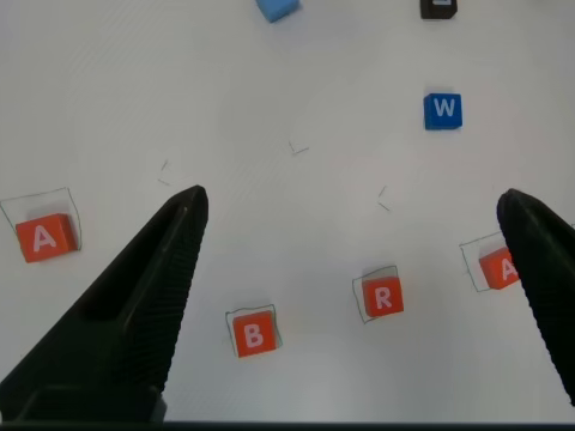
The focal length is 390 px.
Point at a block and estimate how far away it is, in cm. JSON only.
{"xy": [46, 234], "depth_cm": 27.8}
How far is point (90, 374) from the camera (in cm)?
6.2
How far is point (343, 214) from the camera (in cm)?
33.5
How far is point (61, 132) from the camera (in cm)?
29.7
